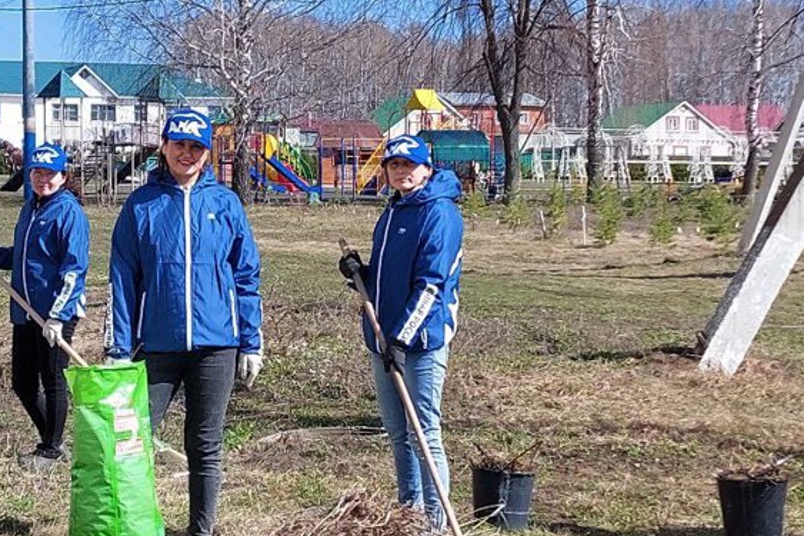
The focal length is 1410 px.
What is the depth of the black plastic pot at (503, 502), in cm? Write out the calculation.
Edges: (504, 469), (504, 530)
Physical size ≈ 25.9 cm
Size in pixels = 530 - 469 = 61 px
Depth = focal length × physical size / size in pixels = 1410 × 25.9 / 61 = 598.7 cm
